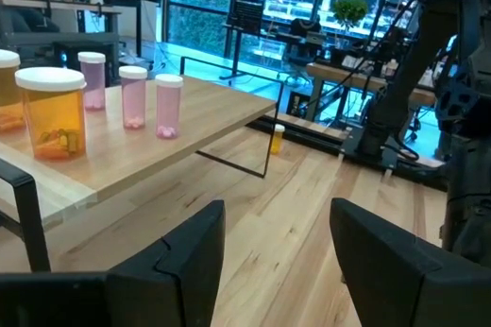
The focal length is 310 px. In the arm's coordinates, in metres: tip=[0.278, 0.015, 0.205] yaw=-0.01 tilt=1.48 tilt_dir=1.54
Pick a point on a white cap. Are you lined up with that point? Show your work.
White cap: at (45, 79)
Spot straight below the gripper: below the picture
Gap right in the picture ≈ -0.160 m
Gap up in the picture ≈ 0.133 m
Picture right, in the arm's axes = (cos(yaw), sin(yaw)) = (cos(-0.01), sin(-0.01)) = (1.000, -0.010)
Picture up, in the arm's axes = (-sin(yaw), cos(yaw)) = (0.010, 1.000)
Move = gap right · picture right + gap up · picture up = -0.160 · (1.000, -0.010) + 0.133 · (0.010, 1.000) = (-0.159, 0.135) m
New position = tip + move = (0.278, 0.015) + (-0.159, 0.135) = (0.119, 0.150) m
Distance to move = √((-0.159)² + 0.135²) = 0.209 m
Lined up (within 0.02 m)? 0.209 ≥ 0.02, so no
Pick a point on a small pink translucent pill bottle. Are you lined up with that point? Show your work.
Small pink translucent pill bottle: at (169, 82)
Spot straight below the gripper: below the picture
Gap right in the picture ≈ -0.087 m
Gap up in the picture ≈ 0.206 m
Picture right, in the arm's axes = (cos(yaw), sin(yaw)) = (cos(-0.01), sin(-0.01)) = (1.000, -0.010)
Picture up, in the arm's axes = (-sin(yaw), cos(yaw)) = (0.010, 1.000)
Move = gap right · picture right + gap up · picture up = -0.087 · (1.000, -0.010) + 0.206 · (0.010, 1.000) = (-0.085, 0.207) m
New position = tip + move = (0.278, 0.015) + (-0.085, 0.207) = (0.193, 0.222) m
Distance to move = √((-0.085)² + 0.207²) = 0.224 m
Lined up (within 0.02 m)? 0.224 ≥ 0.02, so no
